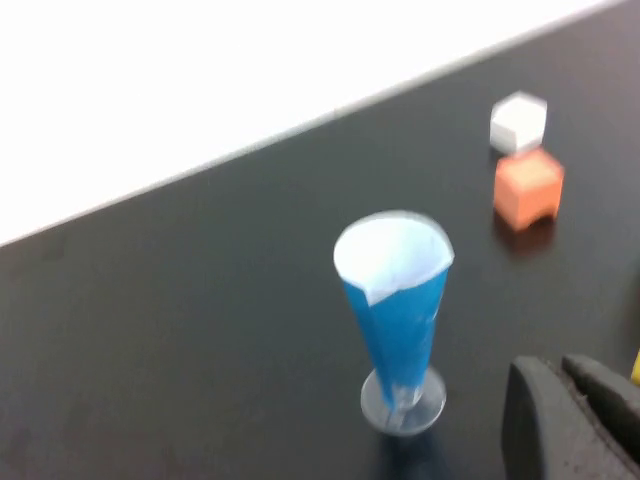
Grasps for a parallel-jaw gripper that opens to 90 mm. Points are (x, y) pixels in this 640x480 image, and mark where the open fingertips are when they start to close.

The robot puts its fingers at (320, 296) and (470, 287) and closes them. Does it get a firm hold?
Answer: Yes

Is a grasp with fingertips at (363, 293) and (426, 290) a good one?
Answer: No

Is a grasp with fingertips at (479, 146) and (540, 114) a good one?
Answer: Yes

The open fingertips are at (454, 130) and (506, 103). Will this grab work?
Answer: No

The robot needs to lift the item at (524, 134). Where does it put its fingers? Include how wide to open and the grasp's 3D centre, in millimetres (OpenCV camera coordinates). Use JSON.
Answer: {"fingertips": [[479, 131], [555, 133]], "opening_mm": 70, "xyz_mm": [191, -112, 600]}

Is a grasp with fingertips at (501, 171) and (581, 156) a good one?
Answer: No

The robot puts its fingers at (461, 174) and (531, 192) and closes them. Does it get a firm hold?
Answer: No

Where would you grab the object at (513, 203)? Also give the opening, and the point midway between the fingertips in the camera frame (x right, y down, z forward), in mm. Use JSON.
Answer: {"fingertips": [[488, 190], [564, 209]], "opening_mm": 64, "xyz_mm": [172, -39, 516]}

